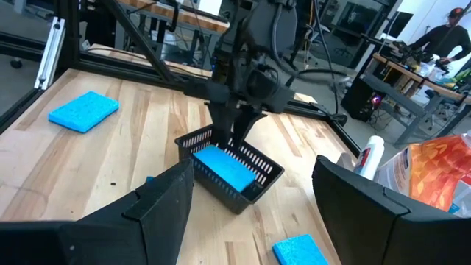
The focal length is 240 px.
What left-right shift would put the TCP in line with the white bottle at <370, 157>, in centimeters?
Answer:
22.9 cm right
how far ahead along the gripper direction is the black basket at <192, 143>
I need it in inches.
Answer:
10.7 in
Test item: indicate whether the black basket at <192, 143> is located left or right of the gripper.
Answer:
left
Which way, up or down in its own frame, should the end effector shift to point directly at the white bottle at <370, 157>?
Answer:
down
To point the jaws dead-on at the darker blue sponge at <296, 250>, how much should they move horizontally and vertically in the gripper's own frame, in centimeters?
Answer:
7.6 cm right / 21.3 cm down
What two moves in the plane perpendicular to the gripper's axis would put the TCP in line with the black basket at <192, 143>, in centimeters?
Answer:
8.1 cm left / 10.5 cm down
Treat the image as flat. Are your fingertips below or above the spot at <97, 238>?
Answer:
above
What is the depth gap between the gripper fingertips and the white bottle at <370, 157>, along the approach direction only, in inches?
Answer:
11.1 in
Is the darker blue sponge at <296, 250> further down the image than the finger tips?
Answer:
yes
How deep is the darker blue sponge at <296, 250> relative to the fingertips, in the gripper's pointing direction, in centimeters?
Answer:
15.3 cm
